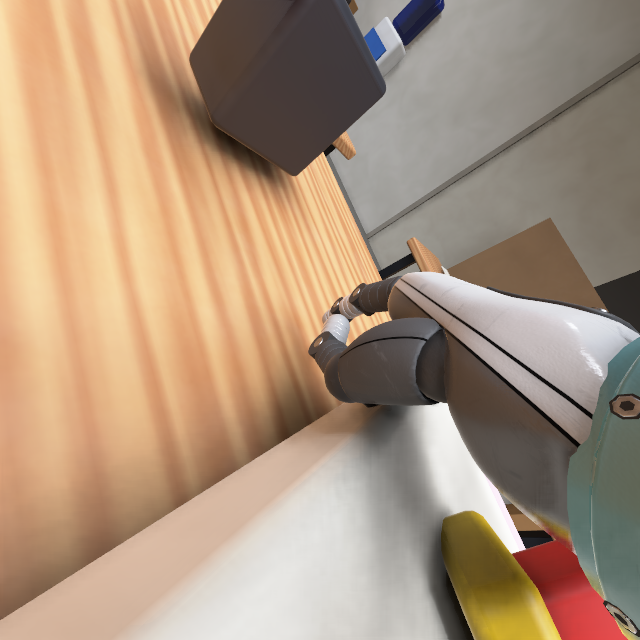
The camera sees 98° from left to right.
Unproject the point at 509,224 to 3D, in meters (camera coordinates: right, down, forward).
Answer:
(1.975, -0.995, 2.879)

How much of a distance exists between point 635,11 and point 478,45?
1222 mm

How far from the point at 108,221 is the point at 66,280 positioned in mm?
45

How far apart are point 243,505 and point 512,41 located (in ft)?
14.773

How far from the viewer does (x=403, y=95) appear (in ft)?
11.308

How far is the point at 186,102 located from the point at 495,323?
326 mm

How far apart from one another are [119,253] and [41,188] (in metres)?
0.040

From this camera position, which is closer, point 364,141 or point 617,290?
point 617,290

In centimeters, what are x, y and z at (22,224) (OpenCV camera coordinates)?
(-12.9, -4.1, 11.9)

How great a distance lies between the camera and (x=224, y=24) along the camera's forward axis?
0.716 ft

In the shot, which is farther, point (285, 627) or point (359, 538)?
point (359, 538)

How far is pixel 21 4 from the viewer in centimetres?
16.4

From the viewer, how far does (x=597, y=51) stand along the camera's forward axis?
2.523 metres

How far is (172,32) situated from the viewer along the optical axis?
0.960 ft

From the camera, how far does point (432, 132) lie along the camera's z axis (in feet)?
10.778

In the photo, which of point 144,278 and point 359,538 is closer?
point 359,538

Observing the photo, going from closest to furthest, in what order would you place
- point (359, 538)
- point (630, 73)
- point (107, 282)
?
1. point (359, 538)
2. point (107, 282)
3. point (630, 73)

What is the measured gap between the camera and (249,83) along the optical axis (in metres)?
0.214

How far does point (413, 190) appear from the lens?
342.5 cm

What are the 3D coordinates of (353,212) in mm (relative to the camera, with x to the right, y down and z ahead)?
(452, -1451, 3729)

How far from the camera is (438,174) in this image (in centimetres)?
326.7

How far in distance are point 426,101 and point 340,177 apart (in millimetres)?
1309

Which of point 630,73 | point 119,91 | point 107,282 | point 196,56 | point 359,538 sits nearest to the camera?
point 359,538
